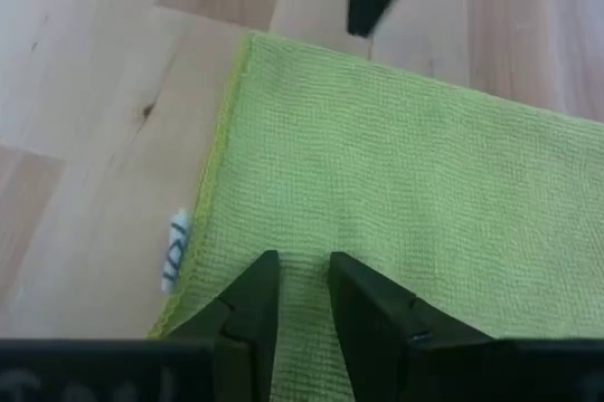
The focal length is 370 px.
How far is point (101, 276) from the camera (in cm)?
10.0
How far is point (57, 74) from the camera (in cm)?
11.9
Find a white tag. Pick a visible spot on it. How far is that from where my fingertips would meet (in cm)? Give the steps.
Where the fingertips would meet: at (303, 264), depth ≈ 10.9 cm
White tag: at (175, 250), depth ≈ 10.4 cm
Forward = object depth - fingertip depth = 10.4 - 10.9 = -0.5 cm
Right of the fingertips ≈ -3.7 cm
Down from the fingertips ≈ -0.5 cm
Total distance = sqrt(forward^2 + right^2 + down^2) = sqrt((-0.5)^2 + (-3.7)^2 + (-0.5)^2) = 3.8 cm
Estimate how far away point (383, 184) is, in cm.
11.9
